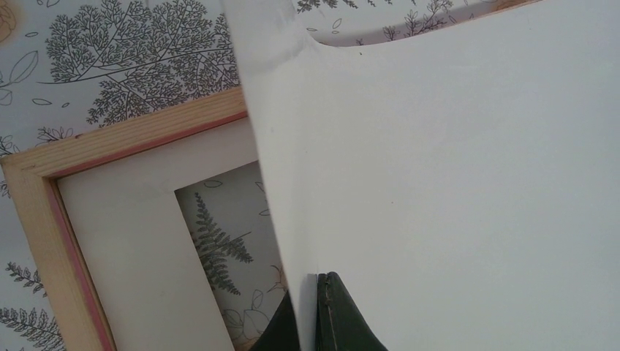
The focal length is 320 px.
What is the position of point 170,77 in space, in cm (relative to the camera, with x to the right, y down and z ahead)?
(-8.1, -5.6, 18.1)

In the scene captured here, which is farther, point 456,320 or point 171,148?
point 456,320

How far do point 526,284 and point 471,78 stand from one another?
0.14 meters

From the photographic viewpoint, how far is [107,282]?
16.4cm

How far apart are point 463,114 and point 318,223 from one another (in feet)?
0.41

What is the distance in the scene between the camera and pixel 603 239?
0.23 m

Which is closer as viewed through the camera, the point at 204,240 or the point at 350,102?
the point at 204,240

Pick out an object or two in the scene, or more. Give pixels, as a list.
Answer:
- clear pane (219,242)

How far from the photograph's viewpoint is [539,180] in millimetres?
221

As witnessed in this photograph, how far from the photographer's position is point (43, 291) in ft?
0.52

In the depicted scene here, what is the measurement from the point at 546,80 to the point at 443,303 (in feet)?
0.58

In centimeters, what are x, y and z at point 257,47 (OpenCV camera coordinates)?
(-3.2, -7.5, 18.6)

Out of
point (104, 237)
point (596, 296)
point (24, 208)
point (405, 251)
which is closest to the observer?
point (24, 208)

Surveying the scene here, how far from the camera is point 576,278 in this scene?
0.22 m

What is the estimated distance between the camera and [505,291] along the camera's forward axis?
207mm

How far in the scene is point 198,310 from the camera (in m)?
0.17

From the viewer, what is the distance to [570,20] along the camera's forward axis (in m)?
0.24

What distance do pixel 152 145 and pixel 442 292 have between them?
0.626 feet
